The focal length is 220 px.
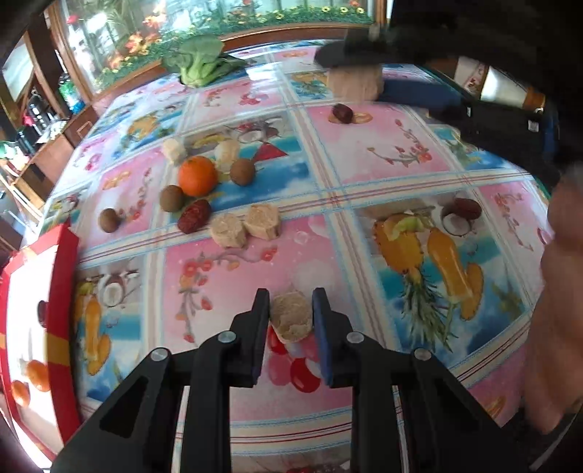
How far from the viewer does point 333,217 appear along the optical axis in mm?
154

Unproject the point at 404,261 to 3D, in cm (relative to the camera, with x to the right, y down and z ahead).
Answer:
(7.6, 1.4, 13.3)

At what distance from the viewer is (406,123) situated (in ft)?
0.68

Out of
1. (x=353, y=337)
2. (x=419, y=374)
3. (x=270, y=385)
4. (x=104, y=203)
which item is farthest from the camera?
(x=104, y=203)

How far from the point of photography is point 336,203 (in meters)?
0.16

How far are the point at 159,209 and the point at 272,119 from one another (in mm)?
149

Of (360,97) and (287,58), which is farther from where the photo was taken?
(287,58)

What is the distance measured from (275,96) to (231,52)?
1.114 ft

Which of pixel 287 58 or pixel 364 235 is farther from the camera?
pixel 287 58

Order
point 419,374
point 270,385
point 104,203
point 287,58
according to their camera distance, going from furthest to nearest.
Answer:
point 287,58 > point 104,203 > point 270,385 > point 419,374

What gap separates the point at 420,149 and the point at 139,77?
1.34m

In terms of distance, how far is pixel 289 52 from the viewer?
1.165 ft

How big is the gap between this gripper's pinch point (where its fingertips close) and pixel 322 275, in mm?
25

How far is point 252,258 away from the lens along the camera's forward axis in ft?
0.47

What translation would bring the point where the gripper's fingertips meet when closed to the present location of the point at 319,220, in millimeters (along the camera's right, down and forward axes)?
(21, -48, 24)

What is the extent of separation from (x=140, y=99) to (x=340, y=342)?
57.5cm

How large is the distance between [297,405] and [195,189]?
0.533ft

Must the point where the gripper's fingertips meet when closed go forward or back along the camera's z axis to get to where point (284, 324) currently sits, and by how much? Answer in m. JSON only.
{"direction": "back", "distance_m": 0.024}

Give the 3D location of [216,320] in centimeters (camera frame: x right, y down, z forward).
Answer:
(-4.4, 4.9, 12.6)

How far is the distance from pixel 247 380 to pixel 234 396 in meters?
0.06

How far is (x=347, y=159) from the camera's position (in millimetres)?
181

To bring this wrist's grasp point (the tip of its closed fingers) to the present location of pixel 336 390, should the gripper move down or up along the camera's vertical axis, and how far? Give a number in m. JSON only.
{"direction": "down", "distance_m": 0.047}

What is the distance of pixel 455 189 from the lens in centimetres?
15.9

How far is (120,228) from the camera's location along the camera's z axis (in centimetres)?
17.0

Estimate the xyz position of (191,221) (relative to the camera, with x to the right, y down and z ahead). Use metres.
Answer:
(-0.070, -0.013, 0.149)

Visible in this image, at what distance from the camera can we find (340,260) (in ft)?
0.45

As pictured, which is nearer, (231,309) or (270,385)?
(270,385)
